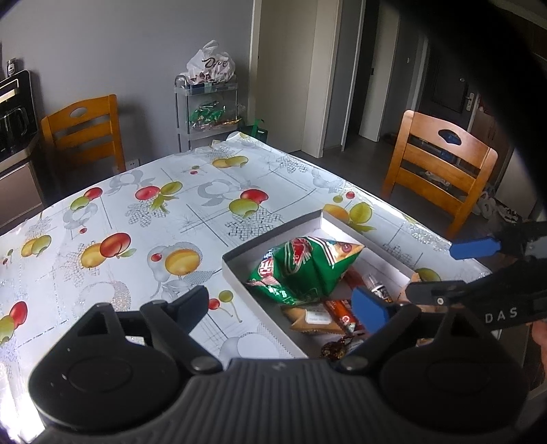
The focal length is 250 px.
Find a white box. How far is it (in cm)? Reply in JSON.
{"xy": [371, 252], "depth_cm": 36.2}
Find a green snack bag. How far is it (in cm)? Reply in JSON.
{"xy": [304, 270], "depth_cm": 26.3}
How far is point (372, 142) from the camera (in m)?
3.170
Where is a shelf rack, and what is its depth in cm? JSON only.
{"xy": [205, 109], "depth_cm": 133.2}
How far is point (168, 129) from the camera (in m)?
1.349
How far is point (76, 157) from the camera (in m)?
0.949
